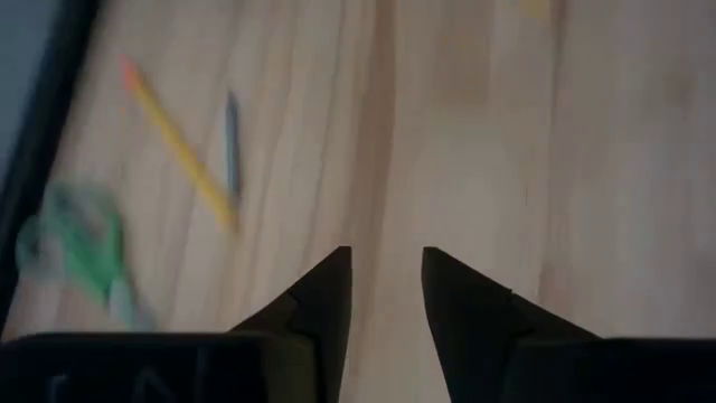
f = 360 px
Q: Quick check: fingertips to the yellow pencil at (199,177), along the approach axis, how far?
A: Ignoring sideways offset, the yellow pencil at (199,177) is ahead of the fingertips along the gripper's axis by 17.0cm.
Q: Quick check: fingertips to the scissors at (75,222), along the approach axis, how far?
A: Ignoring sideways offset, the scissors at (75,222) is ahead of the fingertips along the gripper's axis by 15.7cm.
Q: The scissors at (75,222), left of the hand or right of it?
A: Compared with the jaws, the scissors at (75,222) is off to the left.
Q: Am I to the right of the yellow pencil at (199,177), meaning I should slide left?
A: Yes
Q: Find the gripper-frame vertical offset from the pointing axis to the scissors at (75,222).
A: The TCP, moving up or down in the gripper frame to center on the scissors at (75,222), needs to go 5.1cm down.
